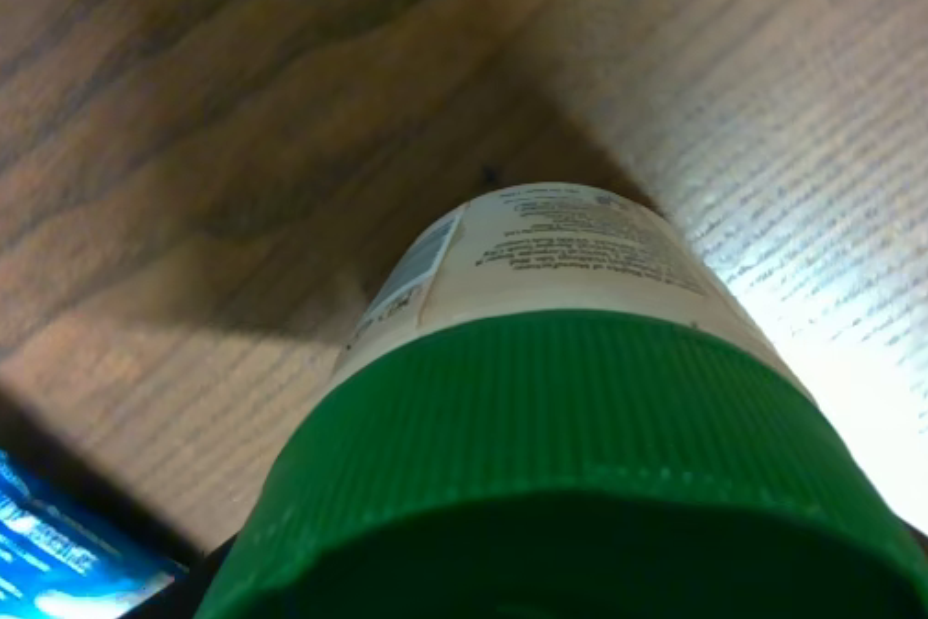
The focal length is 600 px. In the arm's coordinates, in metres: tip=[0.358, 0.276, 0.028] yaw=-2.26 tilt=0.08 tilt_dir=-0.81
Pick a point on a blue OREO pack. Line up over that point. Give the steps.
Blue OREO pack: pixel (61, 575)
Where the gripper would land: (550, 401)
Gap right in the picture ~ -0.096 m
Gap up in the picture ~ -0.026 m
Picture right, in the arm's axes = (cos(yaw), sin(yaw)) = (cos(-2.26), sin(-2.26)) = (-0.636, -0.772)
Picture up, in the arm's axes = (-sin(yaw), cos(yaw)) = (0.772, -0.636)
Move = gap right * picture right + gap up * picture up = -0.096 * (-0.636, -0.772) + (-0.026) * (0.772, -0.636) = (0.041, 0.091) m
New position = tip + move = (0.358, 0.276) + (0.041, 0.091) = (0.399, 0.367) m
Length of the move = sqrt(0.041**2 + 0.091**2) = 0.100 m
Lined up before the move (within 0.02 m)? 0.100 >= 0.02, so no
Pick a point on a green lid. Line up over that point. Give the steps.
Green lid: pixel (566, 474)
Where the gripper would land: (550, 401)
Gap right in the picture ~ 0.002 m
Gap up in the picture ~ 0.035 m (measured in the arm's xy plane; from this camera angle, the point appears below the landing spot)
Picture right, in the arm's axes = (cos(yaw), sin(yaw)) = (cos(-2.26), sin(-2.26)) = (-0.636, -0.772)
Picture up, in the arm's axes = (-sin(yaw), cos(yaw)) = (0.772, -0.636)
Move = gap right * picture right + gap up * picture up = 0.002 * (-0.636, -0.772) + 0.035 * (0.772, -0.636) = (0.026, -0.024) m
New position = tip + move = (0.358, 0.276) + (0.026, -0.024) = (0.384, 0.252) m
Length of the move = sqrt(0.026**2 + (-0.024)**2) = 0.035 m
Lined up before the move (within 0.02 m)? 0.035 >= 0.02, so no
